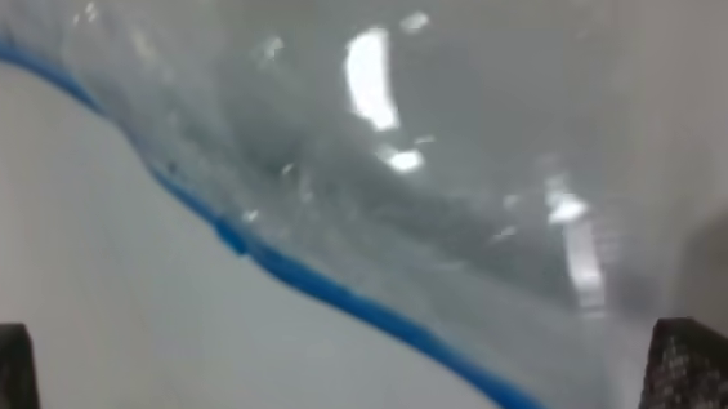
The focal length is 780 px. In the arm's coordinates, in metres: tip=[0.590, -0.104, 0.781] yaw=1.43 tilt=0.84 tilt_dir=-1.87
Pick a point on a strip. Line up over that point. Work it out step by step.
Strip: at (289, 270)
Where the gripper would land: (553, 262)
Gap right in the image ≈ -0.082 m
Gap up in the image ≈ -0.028 m
Image right, in the arm's axes = (cos(yaw), sin(yaw)) = (cos(1.43), sin(1.43)) = (0.140, 0.990)
Image up, in the arm's axes = (-sin(yaw), cos(yaw)) = (-0.990, 0.140)
Move = gap right · image right + gap up · image up = -0.082 · (0.140, 0.990) + (-0.028) · (-0.990, 0.140) = (0.016, -0.085) m
Target = tip + move = (0.590, -0.104) + (0.016, -0.085) = (0.606, -0.189) m
Length of the move = √(0.016² + (-0.085)²) = 0.086 m
Lined up before moving (within 0.02 m)? 0.086 ≥ 0.02, so no
